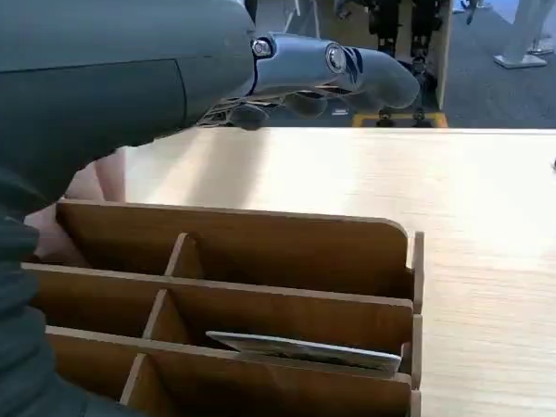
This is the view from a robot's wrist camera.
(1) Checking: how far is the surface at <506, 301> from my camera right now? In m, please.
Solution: 0.28 m.
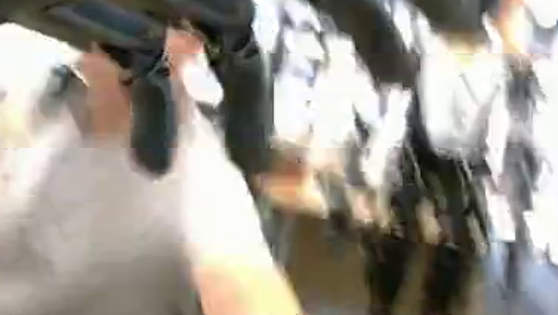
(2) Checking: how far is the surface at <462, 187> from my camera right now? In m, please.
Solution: 1.99 m.
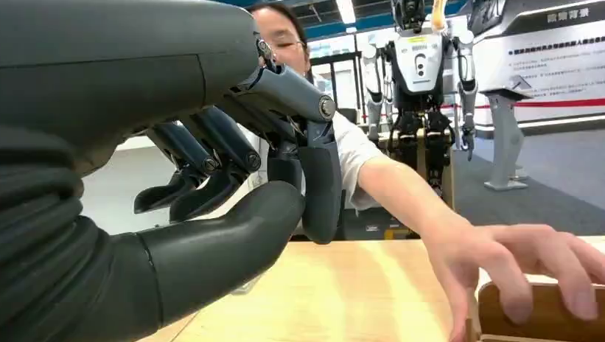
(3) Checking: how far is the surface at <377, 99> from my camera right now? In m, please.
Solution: 1.81 m.
